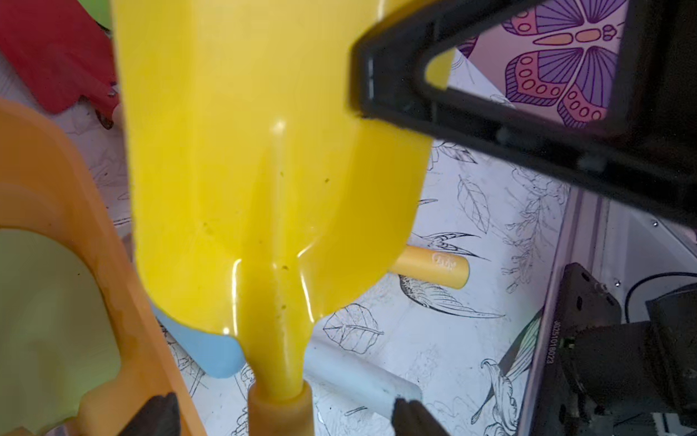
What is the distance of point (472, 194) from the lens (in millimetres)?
404

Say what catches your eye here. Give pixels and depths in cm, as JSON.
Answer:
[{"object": "pale green shovel", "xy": [19, 331], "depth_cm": 16.5}, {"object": "serial sticker", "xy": [553, 342], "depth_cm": 37.6}, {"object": "tiny logo", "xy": [444, 262], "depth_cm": 30.3}, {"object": "yellow shovel", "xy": [267, 112], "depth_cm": 9.0}]

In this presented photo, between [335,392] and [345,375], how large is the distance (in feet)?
0.100

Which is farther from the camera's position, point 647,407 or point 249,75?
point 647,407

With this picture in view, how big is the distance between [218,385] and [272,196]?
0.162 meters

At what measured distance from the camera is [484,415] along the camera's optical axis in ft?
1.030

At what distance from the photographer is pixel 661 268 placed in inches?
20.72

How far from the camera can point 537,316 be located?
1.270ft

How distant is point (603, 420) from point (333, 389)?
9.93 inches

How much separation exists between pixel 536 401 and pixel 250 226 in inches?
13.12

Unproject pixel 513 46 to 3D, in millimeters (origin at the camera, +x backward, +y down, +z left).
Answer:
(-511, -204, -204)

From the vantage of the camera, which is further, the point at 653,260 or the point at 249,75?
the point at 653,260

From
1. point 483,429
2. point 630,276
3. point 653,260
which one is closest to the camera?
point 483,429

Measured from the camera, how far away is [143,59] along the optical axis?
2.72 inches

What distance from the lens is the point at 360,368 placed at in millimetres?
235

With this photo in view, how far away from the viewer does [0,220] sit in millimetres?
176

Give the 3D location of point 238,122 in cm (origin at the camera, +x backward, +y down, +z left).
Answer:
(-8.8, -2.2, 2.7)

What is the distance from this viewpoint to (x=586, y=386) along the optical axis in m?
0.352
